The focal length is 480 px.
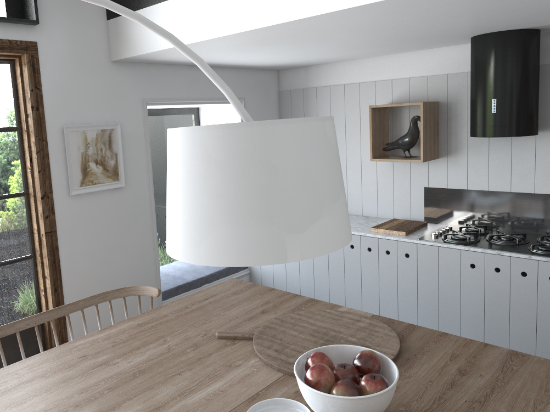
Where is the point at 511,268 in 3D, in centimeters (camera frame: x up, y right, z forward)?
(-39, 150, 320)

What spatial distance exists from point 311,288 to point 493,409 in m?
2.71

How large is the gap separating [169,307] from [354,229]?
1.94 metres

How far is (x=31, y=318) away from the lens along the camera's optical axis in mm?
2281

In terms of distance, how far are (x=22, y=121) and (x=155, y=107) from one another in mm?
1210

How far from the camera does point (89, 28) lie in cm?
324

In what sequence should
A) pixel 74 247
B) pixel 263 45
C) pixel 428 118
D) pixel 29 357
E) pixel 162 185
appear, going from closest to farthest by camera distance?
pixel 29 357 → pixel 263 45 → pixel 74 247 → pixel 428 118 → pixel 162 185

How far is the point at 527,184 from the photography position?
3.57 meters

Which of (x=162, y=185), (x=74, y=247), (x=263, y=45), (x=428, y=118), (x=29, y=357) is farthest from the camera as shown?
(x=162, y=185)

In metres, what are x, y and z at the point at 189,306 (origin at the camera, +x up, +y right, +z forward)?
(-0.52, -0.44, 2.49)

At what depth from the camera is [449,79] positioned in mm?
3781

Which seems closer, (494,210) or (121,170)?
(121,170)

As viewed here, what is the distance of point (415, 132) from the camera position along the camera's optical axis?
3851mm

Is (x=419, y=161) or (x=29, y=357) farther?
(x=419, y=161)

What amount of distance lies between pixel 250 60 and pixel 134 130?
3.54ft

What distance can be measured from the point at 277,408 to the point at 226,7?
2.02 m

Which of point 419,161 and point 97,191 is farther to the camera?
point 419,161

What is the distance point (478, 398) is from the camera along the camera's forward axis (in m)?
1.65

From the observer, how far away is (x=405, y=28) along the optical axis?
2795mm

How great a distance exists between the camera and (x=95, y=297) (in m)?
2.54

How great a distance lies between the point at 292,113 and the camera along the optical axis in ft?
15.7

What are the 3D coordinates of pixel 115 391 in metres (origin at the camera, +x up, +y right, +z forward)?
(-0.66, -0.57, 1.74)

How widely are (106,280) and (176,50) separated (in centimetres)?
173
